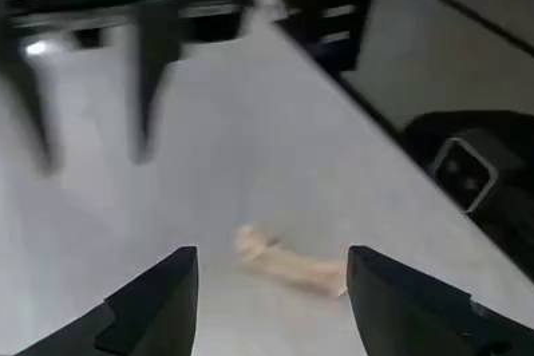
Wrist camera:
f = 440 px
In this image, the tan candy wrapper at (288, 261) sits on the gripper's right.
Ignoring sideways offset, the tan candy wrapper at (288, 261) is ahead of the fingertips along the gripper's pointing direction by 6.3 inches.
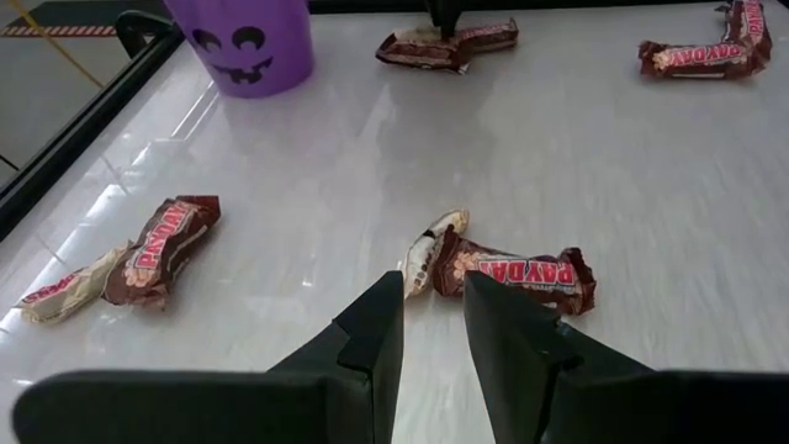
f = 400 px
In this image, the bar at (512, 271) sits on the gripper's right.
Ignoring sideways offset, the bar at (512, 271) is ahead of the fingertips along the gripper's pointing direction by 4.6 inches.
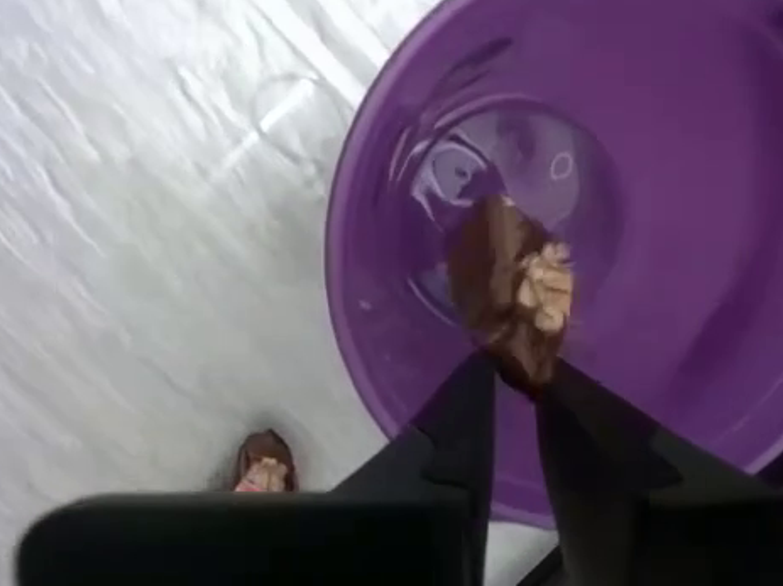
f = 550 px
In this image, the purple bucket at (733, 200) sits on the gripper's right.
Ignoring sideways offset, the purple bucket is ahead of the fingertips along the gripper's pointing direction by 3.0 inches.
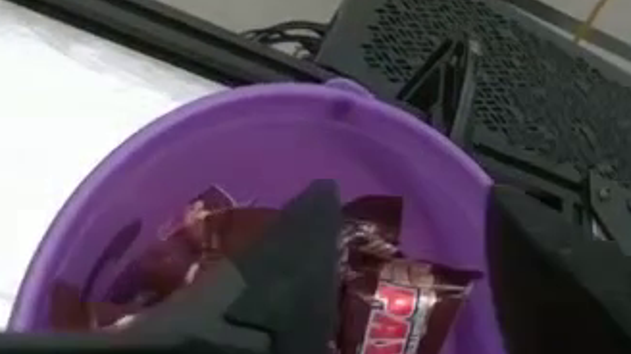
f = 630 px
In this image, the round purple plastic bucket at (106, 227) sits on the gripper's left.
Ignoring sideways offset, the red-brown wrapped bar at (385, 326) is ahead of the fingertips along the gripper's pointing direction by 2.0 inches.
